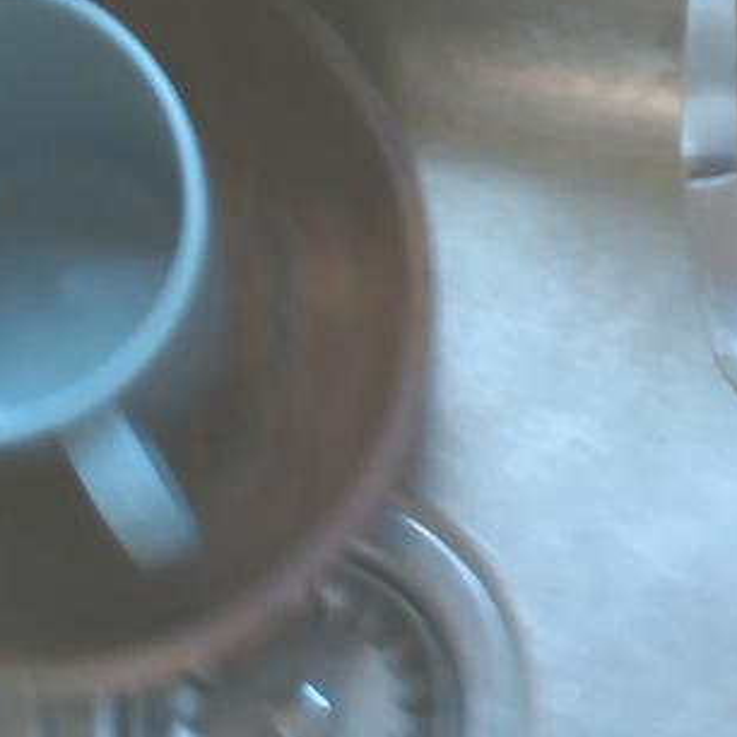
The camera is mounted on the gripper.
The real-world width of the white handle seen at x=136, y=494 is close to 0.015 meters.
The camera is separated from the grey-blue mug by 0.346 meters.
The straight-line distance between the white handle seen at x=136, y=494 and the grey-blue mug seen at x=8, y=266 is 0.098 meters.
Along its longest axis, the white handle seen at x=136, y=494 measures 0.033 meters.
